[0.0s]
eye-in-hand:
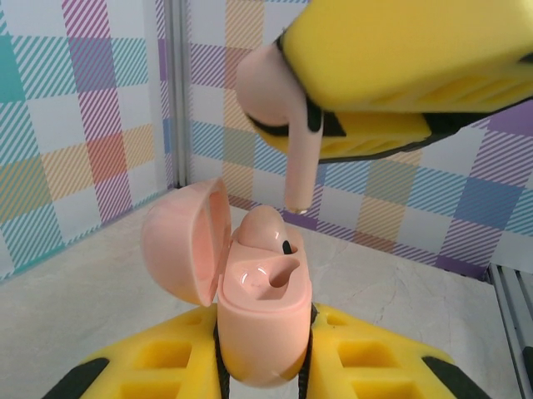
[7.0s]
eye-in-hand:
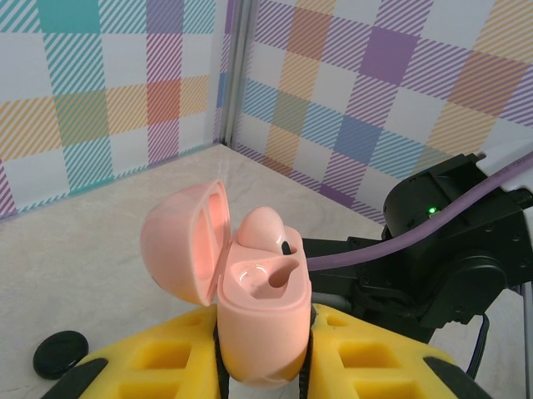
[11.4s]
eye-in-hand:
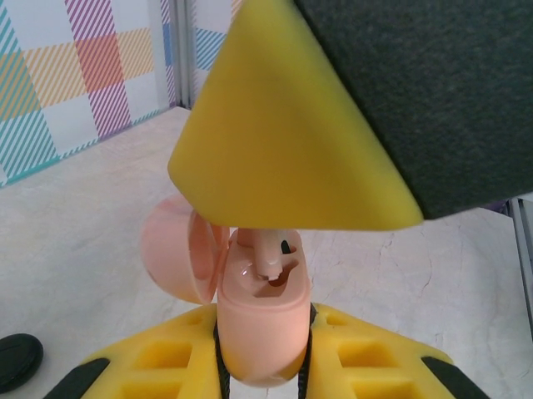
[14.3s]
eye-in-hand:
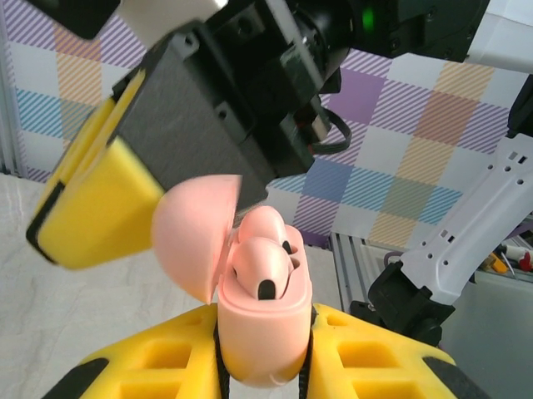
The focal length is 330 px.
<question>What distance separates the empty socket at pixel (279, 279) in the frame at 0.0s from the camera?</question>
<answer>about 8.2cm</answer>
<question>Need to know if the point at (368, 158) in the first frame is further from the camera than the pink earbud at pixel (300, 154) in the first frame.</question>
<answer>yes</answer>
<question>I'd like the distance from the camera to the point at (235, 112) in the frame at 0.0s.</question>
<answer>about 76.2cm</answer>
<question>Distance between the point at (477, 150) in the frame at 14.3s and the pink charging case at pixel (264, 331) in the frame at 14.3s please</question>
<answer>about 72.1cm</answer>
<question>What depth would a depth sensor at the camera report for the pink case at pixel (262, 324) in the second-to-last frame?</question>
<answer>about 6.6cm</answer>
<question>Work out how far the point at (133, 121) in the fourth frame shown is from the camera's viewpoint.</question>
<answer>about 8.4cm</answer>
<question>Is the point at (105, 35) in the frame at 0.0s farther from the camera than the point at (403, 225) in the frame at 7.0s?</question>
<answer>yes</answer>
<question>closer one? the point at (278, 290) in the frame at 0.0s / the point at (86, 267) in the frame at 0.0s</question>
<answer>the point at (278, 290) in the frame at 0.0s</answer>
